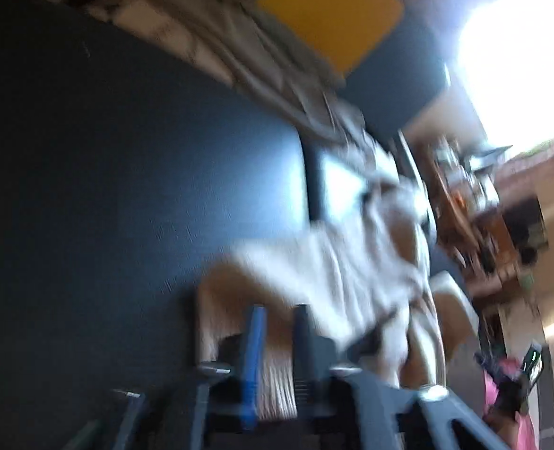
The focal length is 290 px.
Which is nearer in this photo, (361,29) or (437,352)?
(437,352)

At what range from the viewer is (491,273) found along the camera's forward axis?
1.584 metres

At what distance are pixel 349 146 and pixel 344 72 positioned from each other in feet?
0.950

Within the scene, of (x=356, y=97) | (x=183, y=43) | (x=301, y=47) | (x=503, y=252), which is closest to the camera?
(x=183, y=43)

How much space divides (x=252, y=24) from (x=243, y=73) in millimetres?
176

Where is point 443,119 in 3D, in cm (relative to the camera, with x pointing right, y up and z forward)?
(86.8, 55.8, 127.6)

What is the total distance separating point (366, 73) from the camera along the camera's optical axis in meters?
0.839

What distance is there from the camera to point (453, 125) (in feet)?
4.252

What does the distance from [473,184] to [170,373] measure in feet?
5.149

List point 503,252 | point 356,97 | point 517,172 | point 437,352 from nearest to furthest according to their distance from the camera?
point 437,352, point 356,97, point 517,172, point 503,252

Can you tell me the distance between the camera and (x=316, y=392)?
66mm

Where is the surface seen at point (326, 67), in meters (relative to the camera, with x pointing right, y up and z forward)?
(0.143, 0.455, 0.745)

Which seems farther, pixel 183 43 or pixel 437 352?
pixel 183 43

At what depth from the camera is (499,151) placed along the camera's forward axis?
127.1 cm

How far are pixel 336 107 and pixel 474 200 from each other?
3.520ft

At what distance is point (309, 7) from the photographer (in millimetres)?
670

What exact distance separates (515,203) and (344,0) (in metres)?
1.963

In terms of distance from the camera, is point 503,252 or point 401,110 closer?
point 401,110

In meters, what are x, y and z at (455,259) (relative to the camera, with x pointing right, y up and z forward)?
(0.907, -0.168, 1.269)

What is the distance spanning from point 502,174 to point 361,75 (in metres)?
1.146

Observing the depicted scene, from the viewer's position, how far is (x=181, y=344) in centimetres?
19.7

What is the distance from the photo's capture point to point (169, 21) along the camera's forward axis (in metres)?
0.471

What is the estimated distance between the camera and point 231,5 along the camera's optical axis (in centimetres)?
59.0
